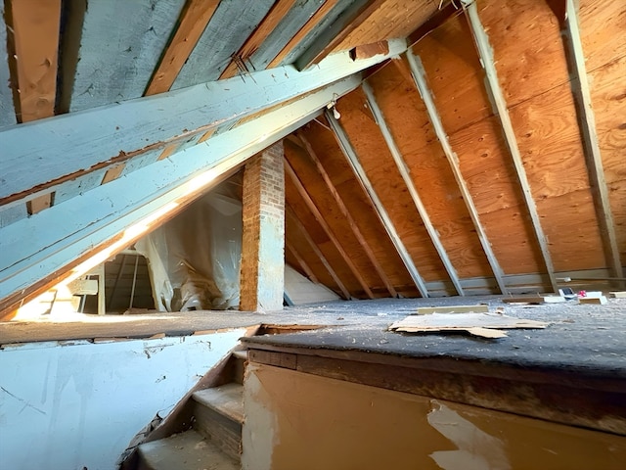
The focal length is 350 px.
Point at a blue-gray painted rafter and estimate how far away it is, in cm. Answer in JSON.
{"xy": [377, 202], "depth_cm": 359.9}
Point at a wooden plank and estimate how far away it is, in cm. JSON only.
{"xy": [454, 163], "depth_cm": 299.0}
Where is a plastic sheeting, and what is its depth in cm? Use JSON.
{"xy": [198, 254], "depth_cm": 414.1}
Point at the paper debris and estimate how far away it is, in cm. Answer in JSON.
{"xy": [464, 323], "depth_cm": 153.7}
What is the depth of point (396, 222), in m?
3.679
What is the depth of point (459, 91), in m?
2.730
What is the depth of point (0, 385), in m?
1.437
